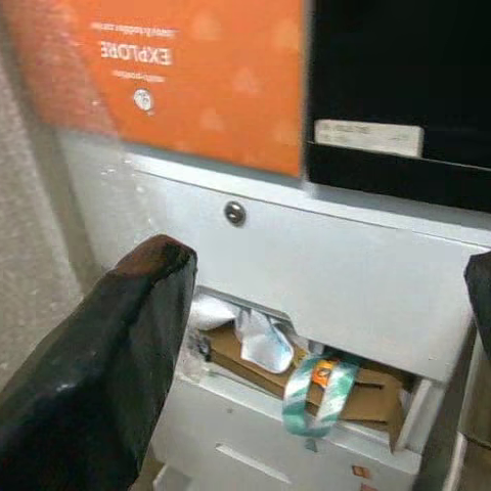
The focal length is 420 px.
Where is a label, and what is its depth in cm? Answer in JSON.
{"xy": [368, 135], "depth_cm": 26.8}
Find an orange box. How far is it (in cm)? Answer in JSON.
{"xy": [194, 77], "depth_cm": 29.9}
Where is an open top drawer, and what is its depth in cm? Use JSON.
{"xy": [309, 394], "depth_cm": 44.0}
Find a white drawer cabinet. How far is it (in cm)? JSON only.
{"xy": [358, 262], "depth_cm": 33.8}
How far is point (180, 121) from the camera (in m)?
0.323
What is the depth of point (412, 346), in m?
0.363
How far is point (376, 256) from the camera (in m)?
0.328
